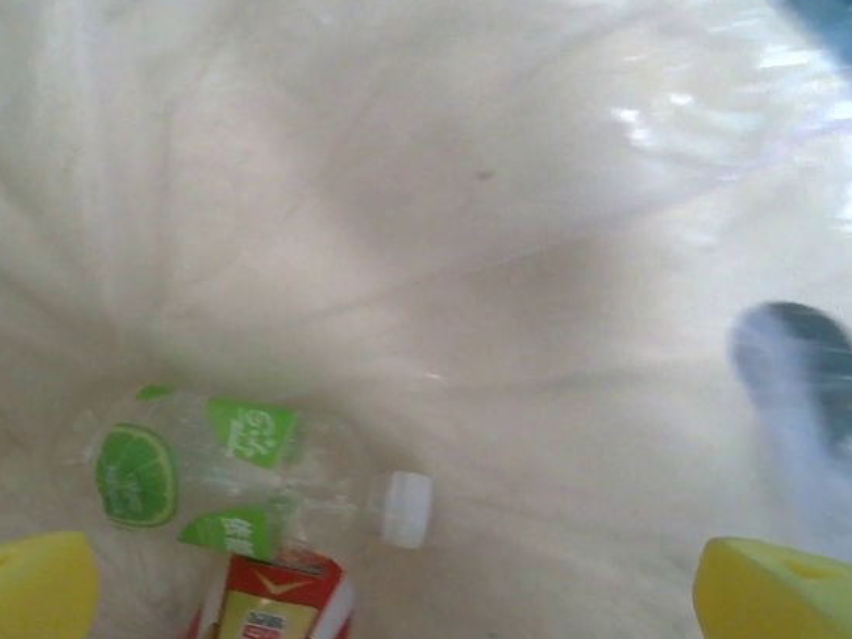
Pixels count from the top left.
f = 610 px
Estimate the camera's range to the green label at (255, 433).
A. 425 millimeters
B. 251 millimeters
B
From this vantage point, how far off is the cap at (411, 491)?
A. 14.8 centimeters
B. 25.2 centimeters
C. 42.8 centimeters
B
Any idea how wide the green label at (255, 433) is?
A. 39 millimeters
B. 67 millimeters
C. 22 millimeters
C
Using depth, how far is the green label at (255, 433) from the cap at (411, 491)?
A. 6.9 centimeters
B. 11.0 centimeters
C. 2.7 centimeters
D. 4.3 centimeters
A
